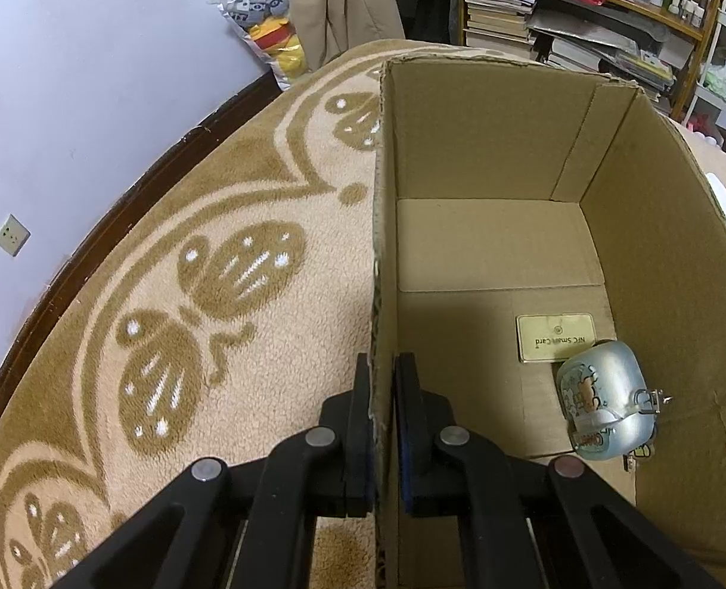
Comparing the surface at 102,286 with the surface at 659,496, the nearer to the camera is the surface at 659,496.
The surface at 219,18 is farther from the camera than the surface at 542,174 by 59 cm.
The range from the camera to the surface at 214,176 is 32 cm.
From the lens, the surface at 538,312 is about 20 cm away.
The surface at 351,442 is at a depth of 8 cm.
